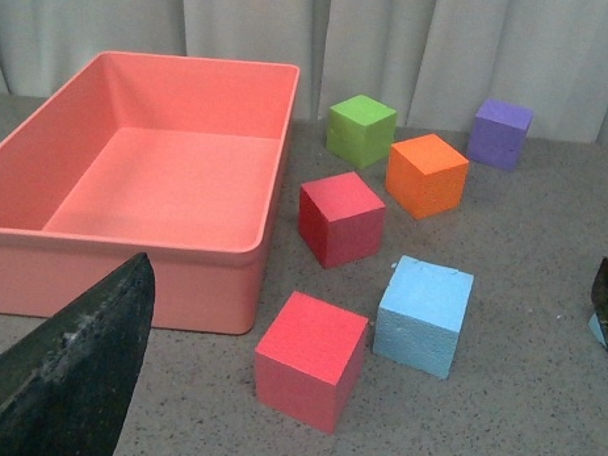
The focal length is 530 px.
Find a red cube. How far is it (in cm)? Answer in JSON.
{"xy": [340, 210], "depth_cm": 46.9}
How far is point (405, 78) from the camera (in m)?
0.708
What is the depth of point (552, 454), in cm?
35.6
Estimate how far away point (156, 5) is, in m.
0.685
